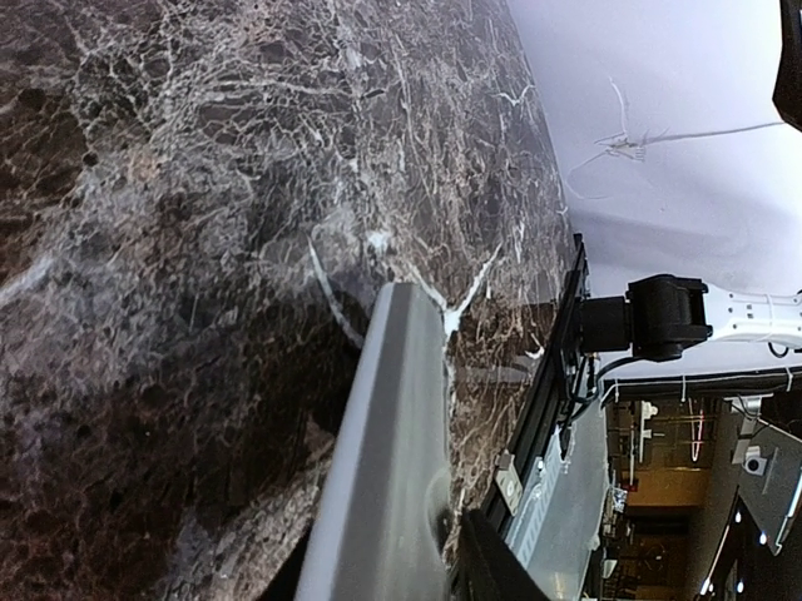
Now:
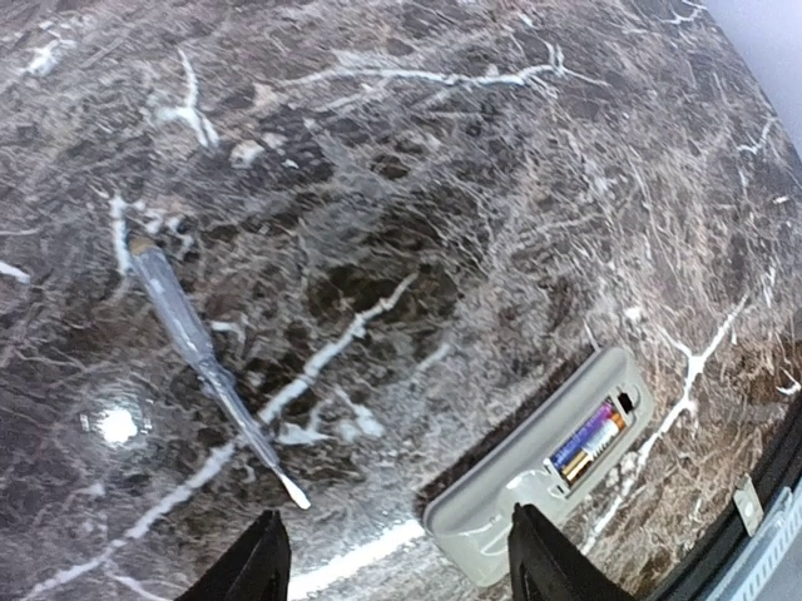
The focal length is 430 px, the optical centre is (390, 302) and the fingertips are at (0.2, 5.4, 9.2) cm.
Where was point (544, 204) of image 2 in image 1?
[270, 52]
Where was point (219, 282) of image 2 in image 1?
out of view
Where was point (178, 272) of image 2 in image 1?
out of view
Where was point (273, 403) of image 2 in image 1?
out of view
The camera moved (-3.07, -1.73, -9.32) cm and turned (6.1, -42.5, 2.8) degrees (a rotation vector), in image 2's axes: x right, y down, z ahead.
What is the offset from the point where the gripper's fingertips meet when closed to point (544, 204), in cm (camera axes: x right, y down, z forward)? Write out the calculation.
In image 1: (270, 52)
Lens distortion: too large to triangulate
Estimated depth ≈ 22.1 cm
Right of the camera ≈ 8.4 cm
Down from the camera ≈ -5.3 cm
From the fingertips = (right, down, depth) - fingertips = (8.4, -5.3, 22.1) - (0.2, 5.4, 9.2) = (8.2, -10.7, 12.9) cm
If I closed now, would that point be between the fingertips? no
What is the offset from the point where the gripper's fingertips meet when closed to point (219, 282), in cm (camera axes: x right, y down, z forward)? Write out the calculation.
In image 1: out of view, so can't triangulate
Estimated depth ≈ 17.4 cm
Right of the camera ≈ -7.3 cm
Down from the camera ≈ -0.8 cm
From the fingertips = (right, down, depth) - fingertips = (-7.3, -0.8, 17.4) - (0.2, 5.4, 9.2) = (-7.5, -6.2, 8.2) cm
If I closed now, would that point be between the fingertips? no
